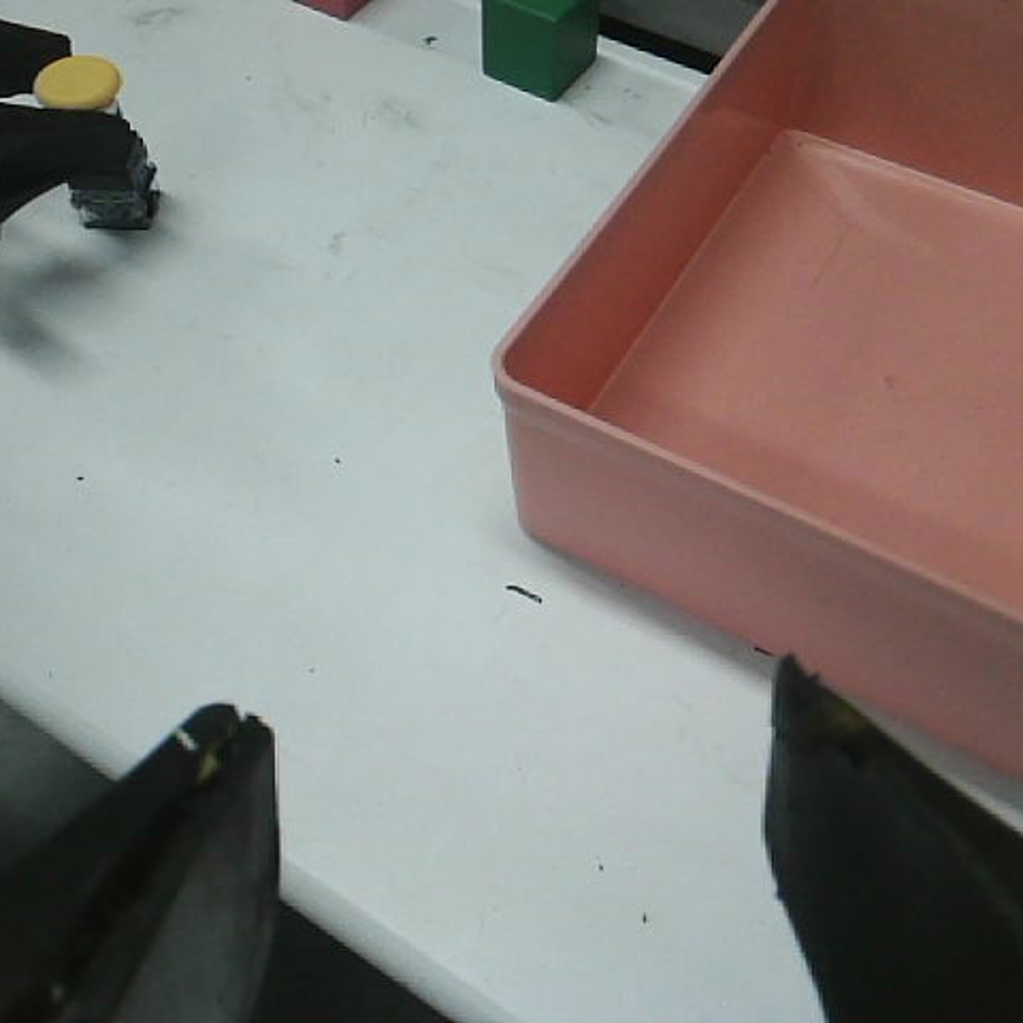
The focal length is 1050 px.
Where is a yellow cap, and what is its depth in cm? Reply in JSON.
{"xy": [77, 84], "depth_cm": 46.9}
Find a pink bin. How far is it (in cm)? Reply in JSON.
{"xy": [845, 388], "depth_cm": 47.2}
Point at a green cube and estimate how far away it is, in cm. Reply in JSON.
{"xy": [536, 41], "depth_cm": 56.4}
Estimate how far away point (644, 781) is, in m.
0.374
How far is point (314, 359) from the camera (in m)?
0.483
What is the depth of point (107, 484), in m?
0.441
